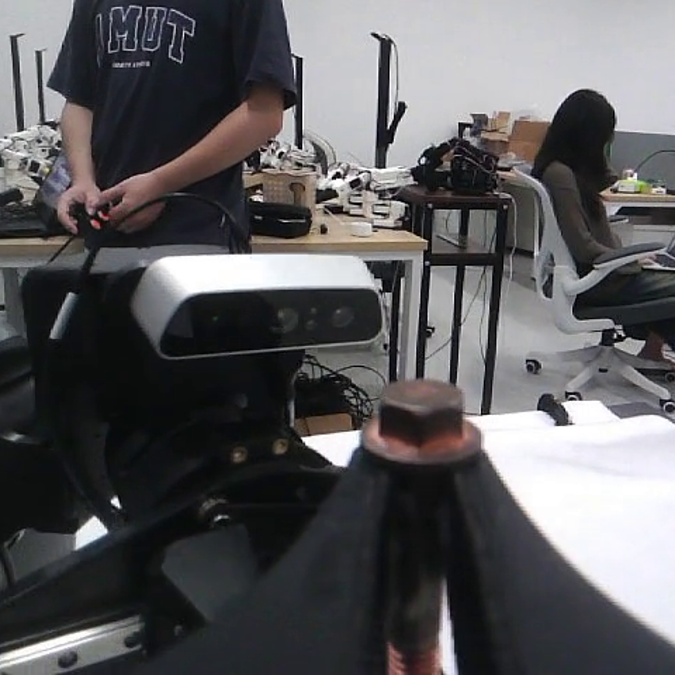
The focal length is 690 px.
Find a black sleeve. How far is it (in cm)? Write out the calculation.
Location: (262, 49)
Endpoints: (236, 57), (290, 51)
Apparent size = √((290 − 236)² + (57 − 51)²) = 54 px
Actual size ≈ 9.8 cm
Depth = focal length × actual size / apparent size = 690 × 9.8 / 54 = 125.2 cm
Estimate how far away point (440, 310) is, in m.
3.307
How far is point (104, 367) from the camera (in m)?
0.231
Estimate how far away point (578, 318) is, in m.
2.729
